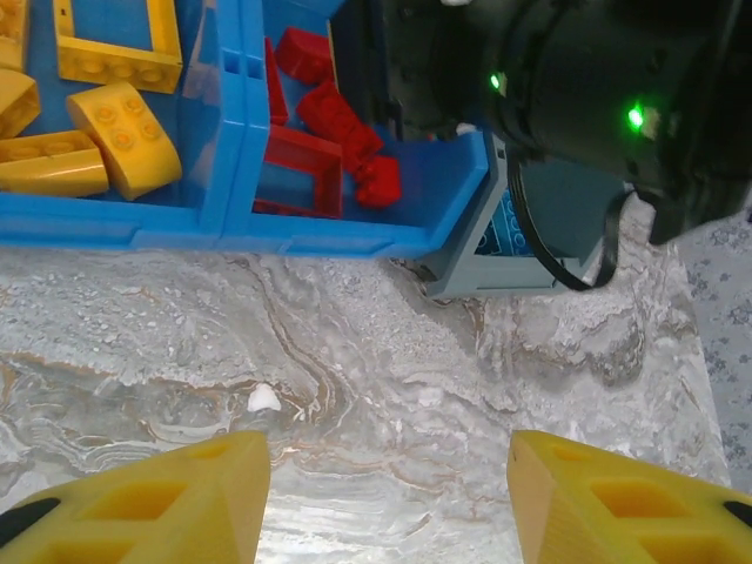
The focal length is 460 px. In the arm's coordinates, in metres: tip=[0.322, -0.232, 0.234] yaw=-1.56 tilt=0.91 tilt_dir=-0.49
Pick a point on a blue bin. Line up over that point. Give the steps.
Blue bin: at (215, 120)
Going straight down, the gripper lands at: (192, 440)
Gap right in the picture ≈ -0.025 m (measured parallel to the ground, though from here the point appears right of the landing spot)
Gap up in the picture ≈ 0.144 m
Picture right, in the arm's axes = (cos(yaw), sin(yaw)) = (cos(-1.56), sin(-1.56)) = (0.011, -1.000)
Picture up, in the arm's axes = (-sin(yaw), cos(yaw)) = (1.000, 0.011)
Move = gap right · picture right + gap up · picture up = -0.025 · (0.011, -1.000) + 0.144 · (1.000, 0.011) = (0.144, 0.027) m
New position = tip + move = (0.322, -0.232) + (0.144, 0.027) = (0.466, -0.205) m
Distance to move = √(0.144² + 0.027²) = 0.147 m
Lined up to begin with (within 0.02 m)? 0.147 ≥ 0.02, so no
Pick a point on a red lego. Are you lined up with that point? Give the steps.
Red lego: at (303, 53)
Going straight down, the gripper lands at: (192, 440)
Gap right in the picture ≈ 0.036 m
Gap up in the picture ≈ 0.267 m
Picture right, in the arm's axes = (cos(yaw), sin(yaw)) = (cos(-1.56), sin(-1.56)) = (0.011, -1.000)
Picture up, in the arm's axes = (-sin(yaw), cos(yaw)) = (1.000, 0.011)
Move = gap right · picture right + gap up · picture up = 0.036 · (0.011, -1.000) + 0.267 · (1.000, 0.011) = (0.267, -0.033) m
New position = tip + move = (0.322, -0.232) + (0.267, -0.033) = (0.589, -0.265) m
Distance to move = √(0.267² + (-0.033)²) = 0.269 m
Lined up (within 0.02 m)? 0.269 ≥ 0.02, so no
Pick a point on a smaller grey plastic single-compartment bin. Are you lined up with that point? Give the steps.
Smaller grey plastic single-compartment bin: at (570, 194)
Going straight down, the gripper lands at: (192, 440)
Gap right in the picture ≈ 0.276 m
Gap up in the picture ≈ 0.206 m
Picture right, in the arm's axes = (cos(yaw), sin(yaw)) = (cos(-1.56), sin(-1.56)) = (0.011, -1.000)
Picture up, in the arm's axes = (-sin(yaw), cos(yaw)) = (1.000, 0.011)
Move = gap right · picture right + gap up · picture up = 0.276 · (0.011, -1.000) + 0.206 · (1.000, 0.011) = (0.209, -0.274) m
New position = tip + move = (0.322, -0.232) + (0.209, -0.274) = (0.531, -0.506) m
Distance to move = √(0.209² + (-0.274)²) = 0.345 m
Lined up (within 0.02 m)? 0.345 ≥ 0.02, so no
